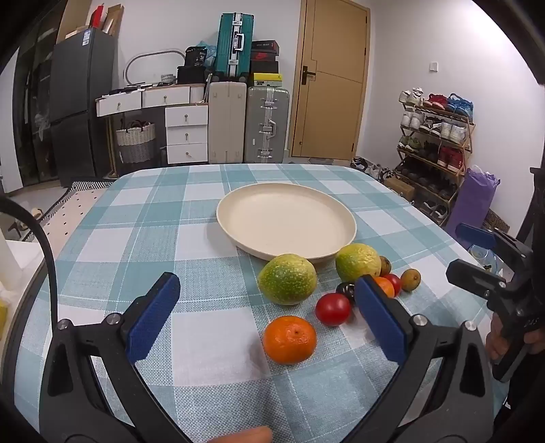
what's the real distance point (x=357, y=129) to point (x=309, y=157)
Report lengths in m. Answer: Approx. 0.89 metres.
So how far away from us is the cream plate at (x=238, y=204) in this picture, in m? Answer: Approx. 0.39 metres.
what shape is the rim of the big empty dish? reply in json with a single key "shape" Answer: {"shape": "round"}
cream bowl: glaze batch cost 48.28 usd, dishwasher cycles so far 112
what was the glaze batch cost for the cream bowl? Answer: 48.28 usd
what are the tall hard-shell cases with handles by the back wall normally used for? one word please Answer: travel
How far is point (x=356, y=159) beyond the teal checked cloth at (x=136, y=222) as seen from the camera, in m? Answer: Approx. 2.43 metres.
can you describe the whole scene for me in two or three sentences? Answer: a table with a blue and white checked covering has a large cream bowl on it, with various fruit and veg-like items in front of and beside it. black and blue-grey gripper fingers reach in from the bottom, and another gripper held by a hand is on the right. behind the table there are suitcases, white drawers, a wooden door and a rack full of shoes.
